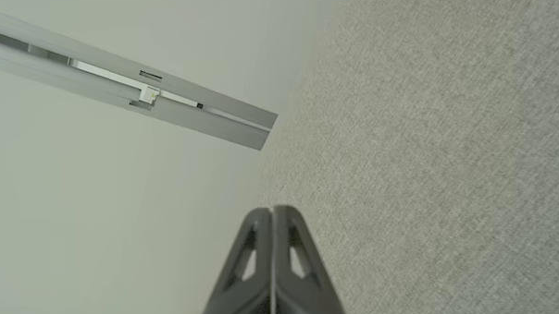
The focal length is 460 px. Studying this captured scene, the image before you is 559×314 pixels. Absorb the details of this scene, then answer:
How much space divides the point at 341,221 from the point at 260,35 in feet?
1.70

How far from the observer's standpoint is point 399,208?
237mm

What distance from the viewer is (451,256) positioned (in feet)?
0.65

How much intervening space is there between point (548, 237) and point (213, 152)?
2.285ft

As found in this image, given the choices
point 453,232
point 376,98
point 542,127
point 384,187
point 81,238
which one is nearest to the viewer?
point 542,127

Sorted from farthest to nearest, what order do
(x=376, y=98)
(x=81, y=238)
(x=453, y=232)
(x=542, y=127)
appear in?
(x=81, y=238), (x=376, y=98), (x=453, y=232), (x=542, y=127)

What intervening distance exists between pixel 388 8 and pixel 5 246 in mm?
842

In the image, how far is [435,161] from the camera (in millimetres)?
225

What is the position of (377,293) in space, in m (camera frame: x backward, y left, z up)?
(-0.230, -0.049, -0.069)

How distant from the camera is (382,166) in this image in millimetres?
260

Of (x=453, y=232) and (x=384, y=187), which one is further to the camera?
(x=384, y=187)

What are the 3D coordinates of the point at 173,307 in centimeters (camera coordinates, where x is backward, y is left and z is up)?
(-99.5, 23.8, -33.9)

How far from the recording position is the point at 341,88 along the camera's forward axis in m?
0.34

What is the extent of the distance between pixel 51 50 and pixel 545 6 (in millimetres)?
684

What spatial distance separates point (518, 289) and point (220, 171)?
27.81 inches

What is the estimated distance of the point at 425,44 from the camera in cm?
26.3

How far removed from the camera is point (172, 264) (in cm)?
93.7

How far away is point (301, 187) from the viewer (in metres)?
0.34

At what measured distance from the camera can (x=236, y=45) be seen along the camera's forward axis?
0.74m

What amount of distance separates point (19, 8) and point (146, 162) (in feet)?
1.01

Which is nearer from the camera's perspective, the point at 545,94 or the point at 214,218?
the point at 545,94

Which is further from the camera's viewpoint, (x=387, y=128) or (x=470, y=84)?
(x=387, y=128)

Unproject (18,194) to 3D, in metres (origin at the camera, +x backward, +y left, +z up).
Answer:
(-0.793, 0.470, -0.067)
